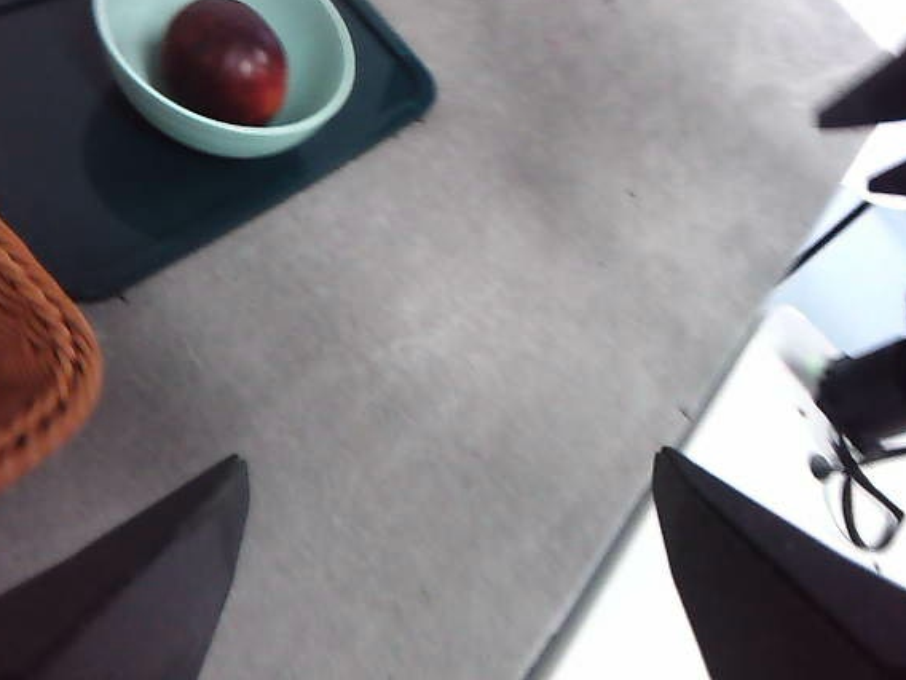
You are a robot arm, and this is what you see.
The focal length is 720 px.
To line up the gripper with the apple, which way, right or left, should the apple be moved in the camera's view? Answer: right
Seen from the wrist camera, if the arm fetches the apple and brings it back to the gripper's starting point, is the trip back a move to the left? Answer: no
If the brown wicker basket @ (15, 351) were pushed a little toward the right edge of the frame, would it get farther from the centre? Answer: no
